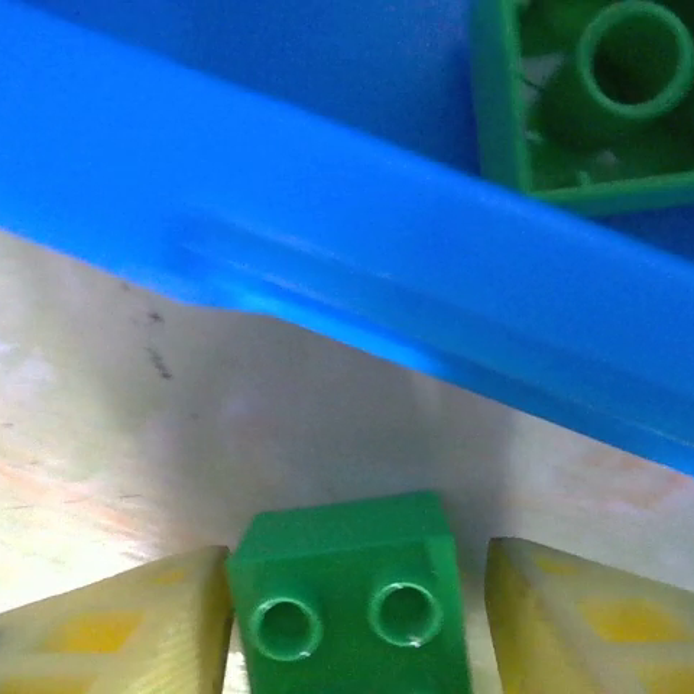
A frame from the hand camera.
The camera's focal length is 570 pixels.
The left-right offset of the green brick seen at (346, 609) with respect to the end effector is 0.2 centimetres left.
